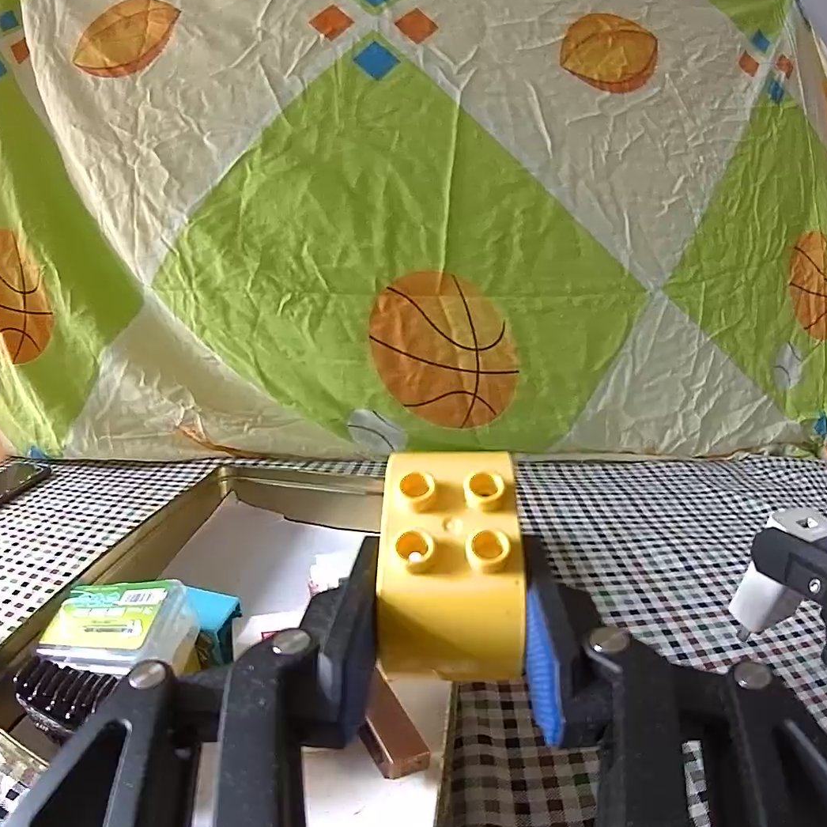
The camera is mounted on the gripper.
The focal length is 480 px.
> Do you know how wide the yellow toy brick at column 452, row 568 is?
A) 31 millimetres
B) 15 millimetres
A
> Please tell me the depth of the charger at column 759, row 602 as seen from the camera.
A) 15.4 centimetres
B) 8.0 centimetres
A
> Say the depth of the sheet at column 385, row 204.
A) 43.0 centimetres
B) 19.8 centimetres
A
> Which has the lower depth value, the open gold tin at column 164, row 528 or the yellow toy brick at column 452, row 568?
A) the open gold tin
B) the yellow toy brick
B
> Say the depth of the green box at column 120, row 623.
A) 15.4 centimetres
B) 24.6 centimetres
A
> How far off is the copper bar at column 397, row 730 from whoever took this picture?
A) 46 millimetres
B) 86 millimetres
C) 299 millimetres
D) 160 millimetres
D
